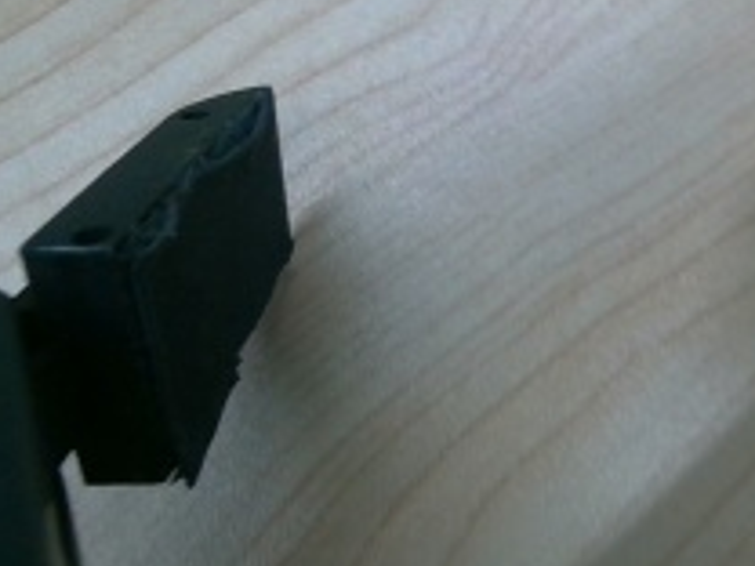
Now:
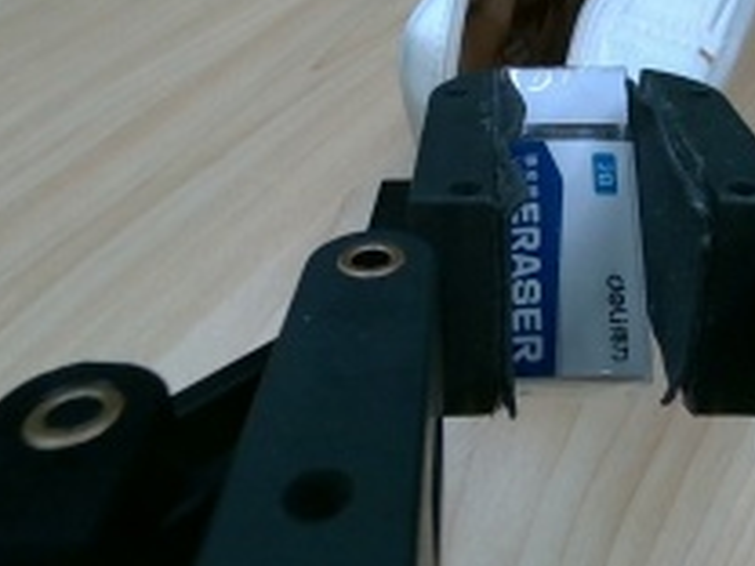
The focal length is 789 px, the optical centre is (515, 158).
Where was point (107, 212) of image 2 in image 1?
out of view
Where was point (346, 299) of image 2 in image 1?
on the gripper
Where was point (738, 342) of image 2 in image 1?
on the gripper
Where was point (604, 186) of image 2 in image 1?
moved
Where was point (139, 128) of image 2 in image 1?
out of view
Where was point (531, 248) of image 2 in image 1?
moved
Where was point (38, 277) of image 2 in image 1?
out of view
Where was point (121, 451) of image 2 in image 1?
on the gripper
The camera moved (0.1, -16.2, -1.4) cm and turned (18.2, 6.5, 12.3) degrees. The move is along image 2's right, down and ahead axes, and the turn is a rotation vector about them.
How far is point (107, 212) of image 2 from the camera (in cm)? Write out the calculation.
Match in image 1: out of view, so can't triangulate
Estimated depth ≈ 28.5 cm
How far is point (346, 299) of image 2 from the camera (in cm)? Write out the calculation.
Match in image 1: it moves with the camera, so can't triangulate
Estimated depth ≈ 7.1 cm
